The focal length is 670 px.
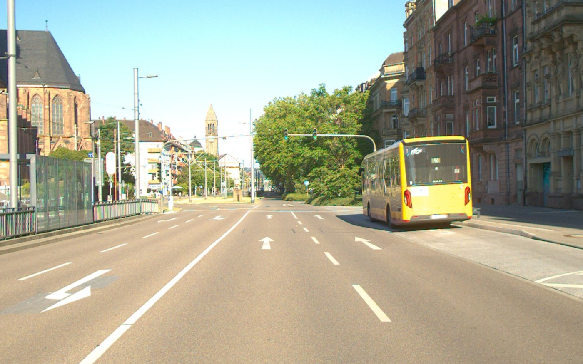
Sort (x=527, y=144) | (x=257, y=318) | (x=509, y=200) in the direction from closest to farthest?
(x=257, y=318)
(x=527, y=144)
(x=509, y=200)

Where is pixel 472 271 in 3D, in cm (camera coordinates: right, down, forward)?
(342, 160, 1267)

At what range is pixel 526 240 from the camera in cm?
1833

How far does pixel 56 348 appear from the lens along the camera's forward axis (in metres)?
6.69

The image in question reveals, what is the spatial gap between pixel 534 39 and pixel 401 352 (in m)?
34.5

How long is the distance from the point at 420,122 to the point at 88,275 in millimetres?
58645

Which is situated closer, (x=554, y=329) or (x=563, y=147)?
(x=554, y=329)

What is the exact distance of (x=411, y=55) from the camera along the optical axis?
2927 inches

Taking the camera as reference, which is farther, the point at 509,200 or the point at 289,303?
the point at 509,200

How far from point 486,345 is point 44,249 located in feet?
55.9

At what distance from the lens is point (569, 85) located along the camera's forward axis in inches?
1424

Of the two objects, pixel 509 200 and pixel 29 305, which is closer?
pixel 29 305

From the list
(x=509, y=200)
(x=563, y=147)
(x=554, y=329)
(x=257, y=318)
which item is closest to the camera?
(x=554, y=329)

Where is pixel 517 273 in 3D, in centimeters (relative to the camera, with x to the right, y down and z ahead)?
(410, 158, 1219)

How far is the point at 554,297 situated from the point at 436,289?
5.53 feet

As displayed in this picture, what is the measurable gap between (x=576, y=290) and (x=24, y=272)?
34.6 ft

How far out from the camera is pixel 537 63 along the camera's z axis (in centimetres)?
4021

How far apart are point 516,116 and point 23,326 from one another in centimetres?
4123

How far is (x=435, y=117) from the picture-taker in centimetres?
5985

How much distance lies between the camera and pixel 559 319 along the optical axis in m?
7.98

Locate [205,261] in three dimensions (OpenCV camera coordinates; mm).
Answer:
(-1846, 1629, 14327)

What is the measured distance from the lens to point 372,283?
11.0 meters

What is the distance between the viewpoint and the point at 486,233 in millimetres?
21189
